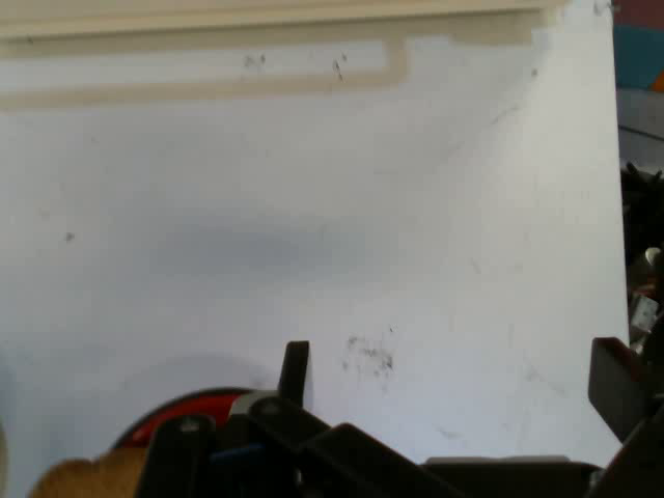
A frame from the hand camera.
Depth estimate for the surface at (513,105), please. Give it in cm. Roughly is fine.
About 52 centimeters

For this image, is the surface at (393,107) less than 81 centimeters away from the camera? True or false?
True

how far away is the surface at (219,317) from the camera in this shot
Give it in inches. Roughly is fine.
About 19 inches

